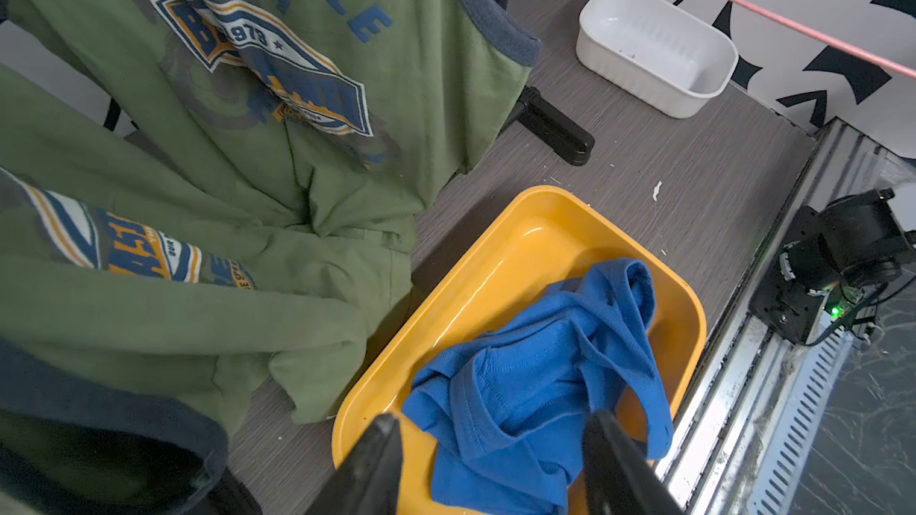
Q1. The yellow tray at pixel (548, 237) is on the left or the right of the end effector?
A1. right

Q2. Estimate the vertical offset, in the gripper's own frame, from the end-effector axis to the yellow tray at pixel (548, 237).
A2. down: 18.1 cm

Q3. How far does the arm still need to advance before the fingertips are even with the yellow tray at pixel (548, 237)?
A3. 39.0 cm

